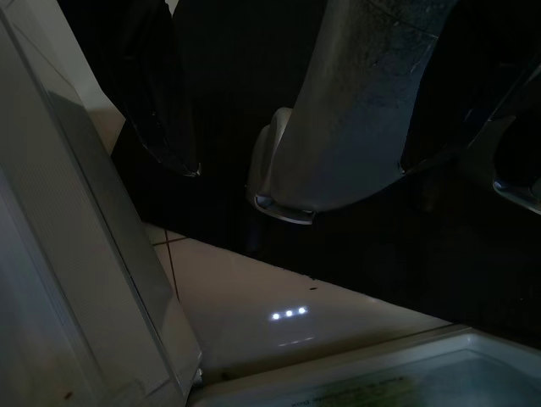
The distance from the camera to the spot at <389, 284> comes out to 63.1 centimetres.
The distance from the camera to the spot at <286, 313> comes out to 60.9 centimetres.
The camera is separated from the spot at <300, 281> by 61.9 centimetres.
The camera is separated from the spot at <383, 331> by 61.6 centimetres.
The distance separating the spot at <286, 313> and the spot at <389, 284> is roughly 20.1 centimetres.
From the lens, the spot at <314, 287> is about 62.0 centimetres away.
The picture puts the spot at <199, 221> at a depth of 61.9 centimetres.
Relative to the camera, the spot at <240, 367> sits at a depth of 59.0 centimetres.
